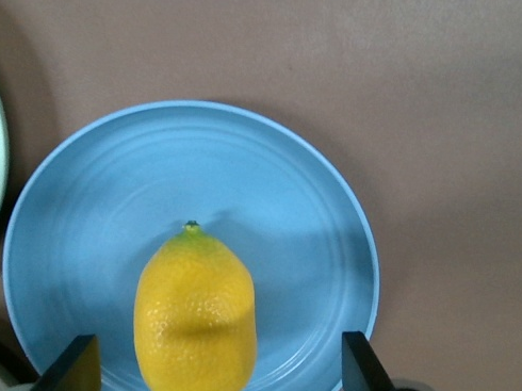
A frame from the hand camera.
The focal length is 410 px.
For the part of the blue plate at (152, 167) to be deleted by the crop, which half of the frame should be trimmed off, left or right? Left.
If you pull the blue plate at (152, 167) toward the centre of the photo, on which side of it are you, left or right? Right.
